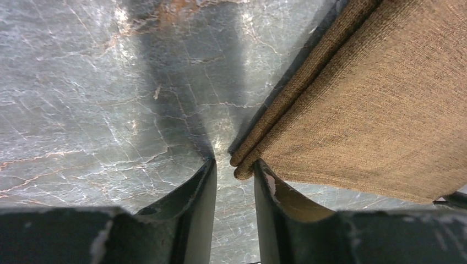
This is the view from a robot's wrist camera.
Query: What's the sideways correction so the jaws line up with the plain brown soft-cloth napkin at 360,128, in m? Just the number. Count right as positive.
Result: 0.080
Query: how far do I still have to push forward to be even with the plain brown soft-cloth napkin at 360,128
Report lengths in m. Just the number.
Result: 0.015
